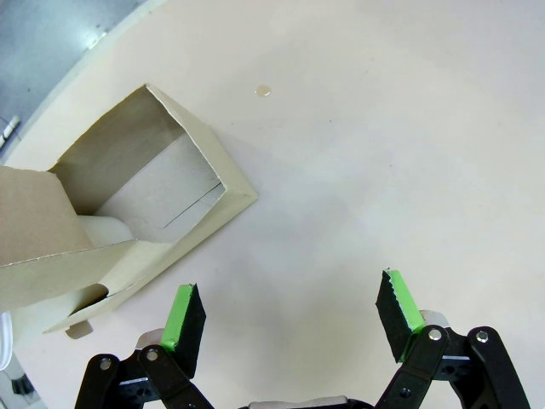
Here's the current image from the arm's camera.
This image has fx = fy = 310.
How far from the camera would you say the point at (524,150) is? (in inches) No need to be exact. 8 inches
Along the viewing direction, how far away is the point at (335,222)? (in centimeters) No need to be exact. 24 centimeters
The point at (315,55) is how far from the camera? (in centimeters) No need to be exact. 25 centimeters
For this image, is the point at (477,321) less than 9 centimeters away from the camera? No
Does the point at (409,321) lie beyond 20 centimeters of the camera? No
